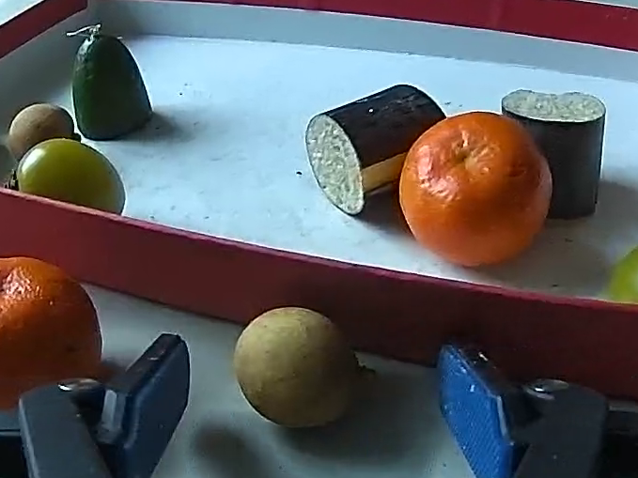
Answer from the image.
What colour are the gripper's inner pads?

Dark blue

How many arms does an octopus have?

Eight

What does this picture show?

A gripper's two blue-padded fingers are open around a round tan fruit, in front of a red-edged tray holding an orange citrus fruit, dark-skinned cut pieces and a few small green and tan fruits.

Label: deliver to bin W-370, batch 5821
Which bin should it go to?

W-370

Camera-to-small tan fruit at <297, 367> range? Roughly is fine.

14 cm

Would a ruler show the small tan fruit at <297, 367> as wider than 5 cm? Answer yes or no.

No

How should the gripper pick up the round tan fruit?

Gently, around its sides

